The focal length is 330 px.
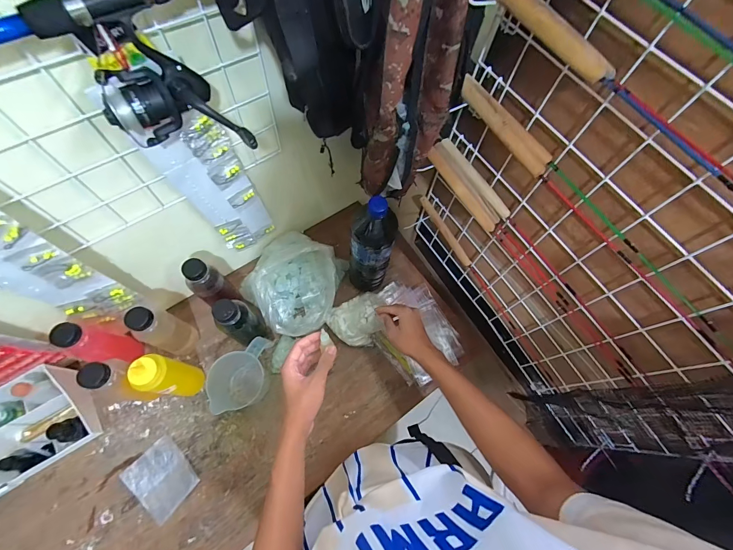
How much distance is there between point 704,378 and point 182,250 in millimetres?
820

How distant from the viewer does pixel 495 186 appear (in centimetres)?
55.0

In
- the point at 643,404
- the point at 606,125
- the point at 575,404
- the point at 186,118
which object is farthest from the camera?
the point at 575,404

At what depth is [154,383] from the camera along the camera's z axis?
20.97 inches

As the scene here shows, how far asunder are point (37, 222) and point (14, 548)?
581mm

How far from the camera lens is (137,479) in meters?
0.61

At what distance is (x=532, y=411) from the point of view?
2.716ft

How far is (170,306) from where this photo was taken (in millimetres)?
746

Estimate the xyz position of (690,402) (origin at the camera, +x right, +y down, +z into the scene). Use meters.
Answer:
(0.419, 0.165, 0.425)

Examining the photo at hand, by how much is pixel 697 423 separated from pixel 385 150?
0.56 meters

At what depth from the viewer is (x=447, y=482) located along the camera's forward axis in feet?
1.26

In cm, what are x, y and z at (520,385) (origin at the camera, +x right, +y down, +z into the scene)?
(37.5, 27.0, 80.1)

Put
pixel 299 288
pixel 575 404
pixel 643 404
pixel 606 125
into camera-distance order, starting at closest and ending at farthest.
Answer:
pixel 606 125 → pixel 643 404 → pixel 575 404 → pixel 299 288

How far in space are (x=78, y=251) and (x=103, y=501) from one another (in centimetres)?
46.6

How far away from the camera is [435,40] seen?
36.6 centimetres

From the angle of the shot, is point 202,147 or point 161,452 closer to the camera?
point 202,147

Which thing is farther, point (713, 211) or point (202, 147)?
point (202, 147)

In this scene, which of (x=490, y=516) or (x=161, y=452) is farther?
(x=161, y=452)

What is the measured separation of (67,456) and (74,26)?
71.6 centimetres

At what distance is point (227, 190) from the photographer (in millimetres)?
546

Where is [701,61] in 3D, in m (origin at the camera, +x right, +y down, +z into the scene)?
(0.285, -0.181, 0.279)

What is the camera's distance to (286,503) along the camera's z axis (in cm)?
41.0
